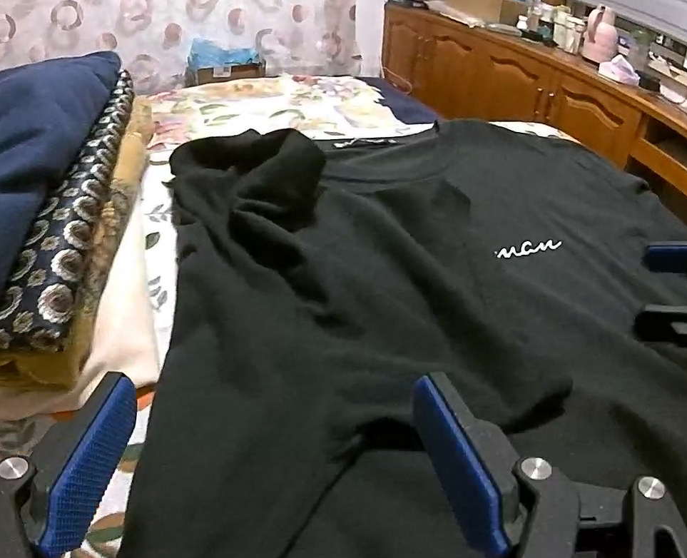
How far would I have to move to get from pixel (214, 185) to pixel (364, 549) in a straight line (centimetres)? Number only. 23
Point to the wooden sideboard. (535, 75)
